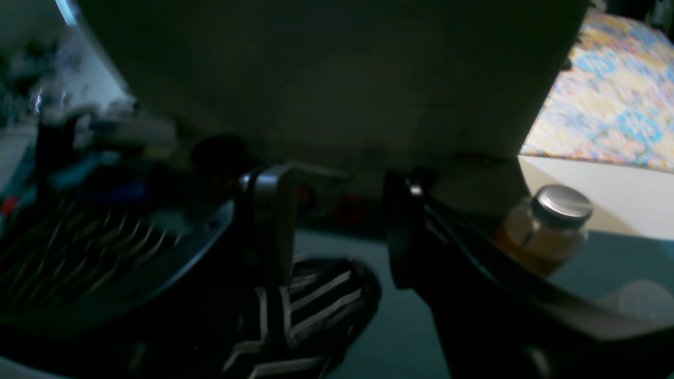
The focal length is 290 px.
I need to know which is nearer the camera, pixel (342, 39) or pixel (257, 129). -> Pixel (342, 39)
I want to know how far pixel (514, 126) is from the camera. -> 44 cm
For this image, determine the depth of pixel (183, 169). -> 51 cm
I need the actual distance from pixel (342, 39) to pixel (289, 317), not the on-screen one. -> 36 cm
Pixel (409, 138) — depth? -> 48 cm
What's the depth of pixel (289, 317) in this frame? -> 33 cm
